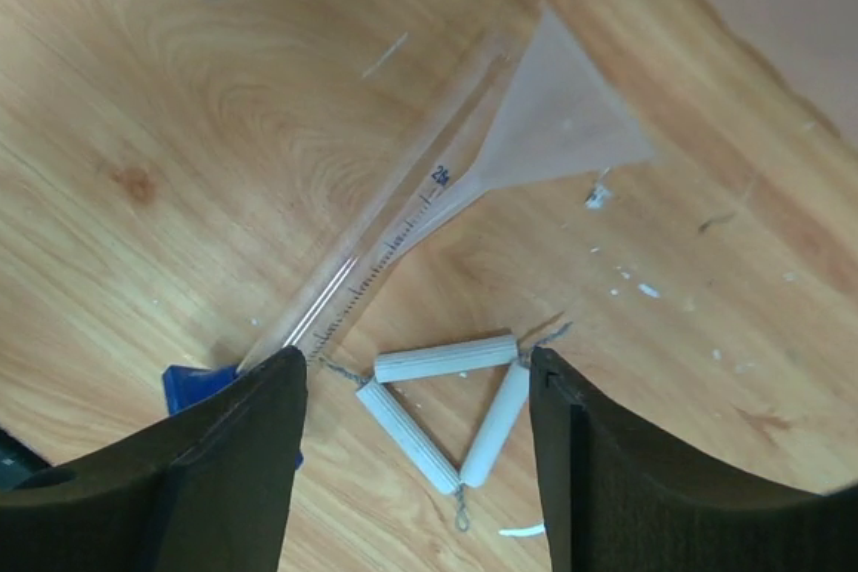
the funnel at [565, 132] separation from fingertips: 12 cm
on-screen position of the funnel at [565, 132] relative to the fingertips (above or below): above
